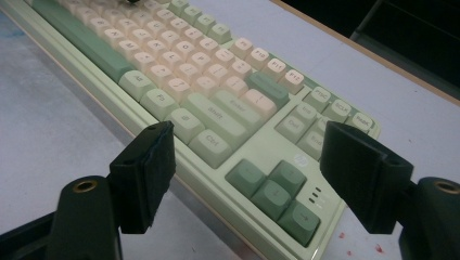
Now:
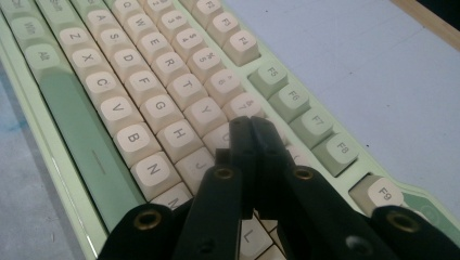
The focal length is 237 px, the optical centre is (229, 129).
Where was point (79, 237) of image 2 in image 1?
[74, 62]
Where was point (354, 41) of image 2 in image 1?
[240, 13]
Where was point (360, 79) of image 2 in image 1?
[244, 28]
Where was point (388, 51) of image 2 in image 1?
[262, 18]
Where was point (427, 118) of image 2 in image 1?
[286, 46]
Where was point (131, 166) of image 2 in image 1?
[101, 34]
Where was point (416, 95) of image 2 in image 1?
[279, 37]
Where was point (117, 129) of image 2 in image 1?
[89, 19]
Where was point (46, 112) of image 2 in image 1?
[38, 15]
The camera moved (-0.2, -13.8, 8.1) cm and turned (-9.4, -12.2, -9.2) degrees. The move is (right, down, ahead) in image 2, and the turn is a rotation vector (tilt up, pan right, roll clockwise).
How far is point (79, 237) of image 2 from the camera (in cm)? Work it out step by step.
Same point in image 1: (74, 62)
Lens distortion: small
Without the rotation = (74, 62) rotated by (9.4, 12.2, 9.2) degrees = (145, 7)
Disparity in y = 7 − 237 = -230 px
Pixels from centre = 7 − 129 = -122 px
Depth = (focal length × move down − pixels from centre × move ahead) ÷ disparity = (237 × (-13.8) − (-122) × 8.1) ÷ (-230) = (-3270.6 − (-988.2)) ÷ (-230) = -2282.4 ÷ (-230) = 9.9 cm
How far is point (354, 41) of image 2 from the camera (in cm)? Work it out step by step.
Same point in image 1: (240, 13)
Lens distortion: small
Without the rotation = (240, 13) rotated by (9.4, 12.2, 9.2) degrees = (321, -38)
Disparity in y = -38 − 41 = -79 px
Pixels from centre = -38 − 129 = -167 px
Depth = (focal length × move down − pixels from centre × move ahead) ÷ disparity = (237 × (-13.8) − (-167) × 8.1) ÷ (-79) = (-3270.6 − (-1352.7)) ÷ (-79) = -1917.9 ÷ (-79) = 24.3 cm
